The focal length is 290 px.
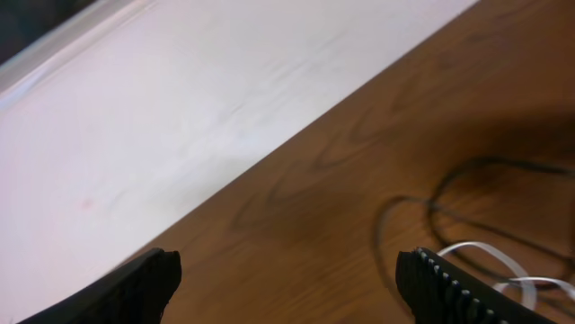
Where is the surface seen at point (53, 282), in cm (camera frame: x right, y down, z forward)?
(-47.4, 24.0, 57.9)

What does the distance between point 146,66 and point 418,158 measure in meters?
0.46

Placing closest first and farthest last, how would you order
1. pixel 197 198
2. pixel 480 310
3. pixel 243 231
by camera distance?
pixel 480 310
pixel 243 231
pixel 197 198

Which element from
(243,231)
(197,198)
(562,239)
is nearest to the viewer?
(562,239)

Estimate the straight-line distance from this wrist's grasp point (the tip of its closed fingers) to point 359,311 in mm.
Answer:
376

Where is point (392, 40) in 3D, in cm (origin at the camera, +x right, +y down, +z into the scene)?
(21.4, -25.5, 60.7)

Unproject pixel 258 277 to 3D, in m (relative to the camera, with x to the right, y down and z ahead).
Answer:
(-0.053, 0.196, 0.495)

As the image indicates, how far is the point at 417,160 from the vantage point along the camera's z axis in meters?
0.50

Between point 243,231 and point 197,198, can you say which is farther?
point 197,198

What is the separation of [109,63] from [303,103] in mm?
342

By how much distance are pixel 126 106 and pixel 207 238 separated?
0.29 m

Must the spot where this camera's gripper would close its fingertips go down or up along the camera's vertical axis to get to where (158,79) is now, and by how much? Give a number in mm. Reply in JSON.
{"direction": "up", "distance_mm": 158}

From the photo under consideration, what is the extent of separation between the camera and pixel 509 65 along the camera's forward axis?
0.53 m

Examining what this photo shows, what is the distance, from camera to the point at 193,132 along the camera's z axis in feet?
1.70

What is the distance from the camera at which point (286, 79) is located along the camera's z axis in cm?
54.3

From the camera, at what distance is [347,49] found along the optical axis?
0.57 metres

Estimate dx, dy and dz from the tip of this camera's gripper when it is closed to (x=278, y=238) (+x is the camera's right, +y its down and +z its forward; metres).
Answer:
(-0.020, 0.102, 0.427)

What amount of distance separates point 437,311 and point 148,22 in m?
0.45

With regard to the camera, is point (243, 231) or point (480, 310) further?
point (243, 231)

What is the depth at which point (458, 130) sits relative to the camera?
0.50 m

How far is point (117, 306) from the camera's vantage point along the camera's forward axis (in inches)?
2.68

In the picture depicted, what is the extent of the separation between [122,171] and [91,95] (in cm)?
14.3

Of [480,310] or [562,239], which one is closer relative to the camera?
[480,310]

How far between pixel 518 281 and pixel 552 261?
4.8 centimetres

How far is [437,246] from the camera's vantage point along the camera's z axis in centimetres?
41.9

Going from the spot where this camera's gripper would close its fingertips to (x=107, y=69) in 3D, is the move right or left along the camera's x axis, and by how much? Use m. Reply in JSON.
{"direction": "left", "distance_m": 0.251}

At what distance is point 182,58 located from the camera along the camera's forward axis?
0.44 meters
